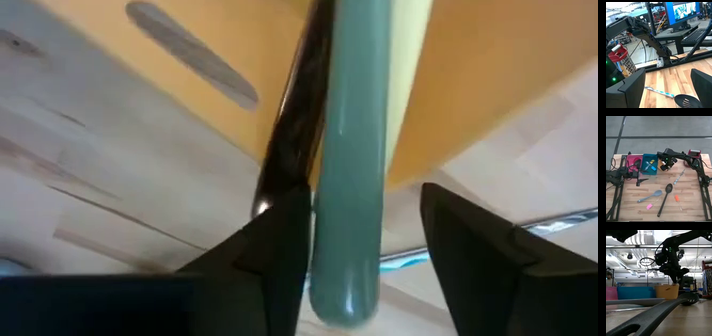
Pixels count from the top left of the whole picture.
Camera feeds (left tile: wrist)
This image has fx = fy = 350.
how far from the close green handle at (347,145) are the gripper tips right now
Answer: That's about 30 mm.
